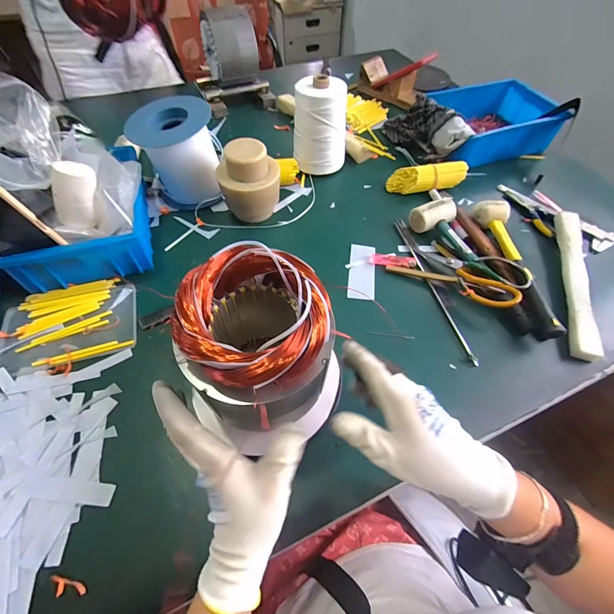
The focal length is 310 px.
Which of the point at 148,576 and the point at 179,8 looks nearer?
the point at 148,576

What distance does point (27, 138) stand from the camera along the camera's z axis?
0.466m

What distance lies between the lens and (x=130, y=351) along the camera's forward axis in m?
0.452

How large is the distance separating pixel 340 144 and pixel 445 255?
332mm

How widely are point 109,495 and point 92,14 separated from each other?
0.919 metres

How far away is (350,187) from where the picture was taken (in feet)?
2.269

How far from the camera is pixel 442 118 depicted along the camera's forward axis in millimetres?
688

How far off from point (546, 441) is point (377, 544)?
3.037 feet

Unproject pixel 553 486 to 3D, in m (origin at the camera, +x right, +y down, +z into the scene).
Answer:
(0.850, 0.620, 1.084)

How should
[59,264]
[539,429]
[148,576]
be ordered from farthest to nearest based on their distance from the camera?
[539,429]
[59,264]
[148,576]

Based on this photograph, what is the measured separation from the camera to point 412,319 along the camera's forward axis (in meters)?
0.493

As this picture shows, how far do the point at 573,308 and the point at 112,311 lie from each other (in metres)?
0.719

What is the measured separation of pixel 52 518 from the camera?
339mm

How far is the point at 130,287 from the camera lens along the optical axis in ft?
1.696

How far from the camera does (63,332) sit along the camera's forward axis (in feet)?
1.530

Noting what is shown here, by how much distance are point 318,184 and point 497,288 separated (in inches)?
16.25

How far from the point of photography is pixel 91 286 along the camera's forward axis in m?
0.518

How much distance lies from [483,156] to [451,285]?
1.311ft

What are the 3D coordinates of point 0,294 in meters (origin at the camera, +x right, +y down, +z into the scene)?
(-0.473, -0.019, 0.485)

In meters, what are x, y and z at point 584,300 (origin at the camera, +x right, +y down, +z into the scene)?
(0.432, -0.010, 0.490)

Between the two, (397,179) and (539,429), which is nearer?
(397,179)

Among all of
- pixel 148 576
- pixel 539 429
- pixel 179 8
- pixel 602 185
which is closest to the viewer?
pixel 148 576

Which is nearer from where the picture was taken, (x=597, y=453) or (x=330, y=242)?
(x=330, y=242)
